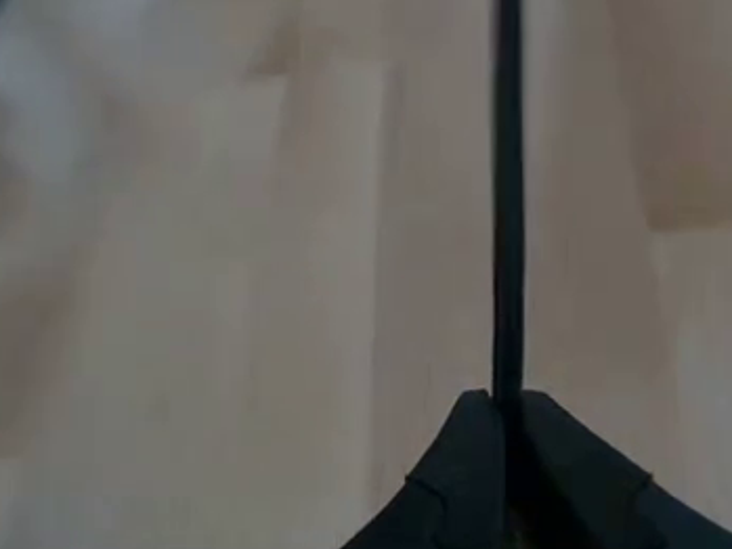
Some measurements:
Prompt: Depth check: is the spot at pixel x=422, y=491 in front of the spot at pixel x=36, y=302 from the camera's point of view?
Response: yes

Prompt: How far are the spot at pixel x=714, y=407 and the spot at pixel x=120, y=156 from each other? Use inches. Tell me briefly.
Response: Best guess: 9.4 inches.

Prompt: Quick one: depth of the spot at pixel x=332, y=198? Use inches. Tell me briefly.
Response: Looks like 9.2 inches.

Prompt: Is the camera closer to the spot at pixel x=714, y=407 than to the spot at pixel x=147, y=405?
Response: yes

